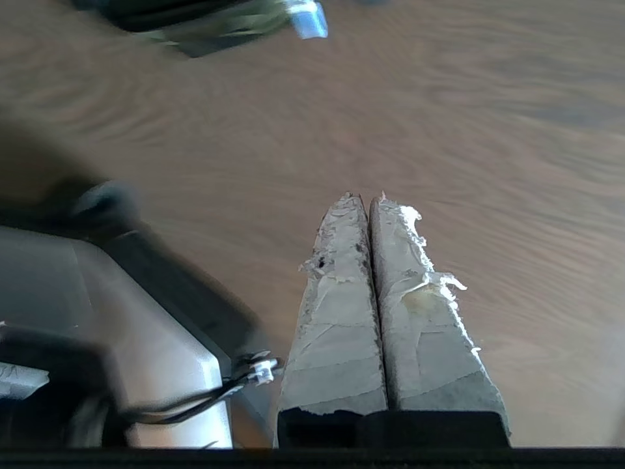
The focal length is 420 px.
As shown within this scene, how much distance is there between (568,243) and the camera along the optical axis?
21.90 inches

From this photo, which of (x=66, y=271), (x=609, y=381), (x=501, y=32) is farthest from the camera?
(x=609, y=381)

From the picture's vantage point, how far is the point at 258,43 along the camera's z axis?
0.535 meters

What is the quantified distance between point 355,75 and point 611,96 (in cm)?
32.0

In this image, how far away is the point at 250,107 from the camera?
0.558m

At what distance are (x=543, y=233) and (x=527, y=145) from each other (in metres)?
0.122

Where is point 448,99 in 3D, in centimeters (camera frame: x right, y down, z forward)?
(17.3, -17.0, 52.8)

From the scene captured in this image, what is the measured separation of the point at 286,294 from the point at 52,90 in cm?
42.4

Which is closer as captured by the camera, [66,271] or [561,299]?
[66,271]

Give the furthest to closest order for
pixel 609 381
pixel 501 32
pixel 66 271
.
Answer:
pixel 609 381 > pixel 501 32 > pixel 66 271

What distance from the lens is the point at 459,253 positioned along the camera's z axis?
0.577 m

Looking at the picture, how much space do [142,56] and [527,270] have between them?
23.26 inches

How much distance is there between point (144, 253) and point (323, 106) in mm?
295

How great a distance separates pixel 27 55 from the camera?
22.48 inches

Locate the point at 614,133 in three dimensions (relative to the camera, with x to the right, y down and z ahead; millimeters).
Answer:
(384, -128, 515)

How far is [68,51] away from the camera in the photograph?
0.564 meters

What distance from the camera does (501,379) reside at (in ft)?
2.051

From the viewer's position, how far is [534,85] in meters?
0.512

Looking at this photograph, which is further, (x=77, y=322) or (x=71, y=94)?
(x=71, y=94)

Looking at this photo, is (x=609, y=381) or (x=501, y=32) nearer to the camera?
(x=501, y=32)

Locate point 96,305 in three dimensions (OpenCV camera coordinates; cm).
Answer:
(-18.9, 6.3, 37.6)

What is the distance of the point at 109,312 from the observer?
37.7 centimetres

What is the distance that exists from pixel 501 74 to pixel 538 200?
17.1 centimetres
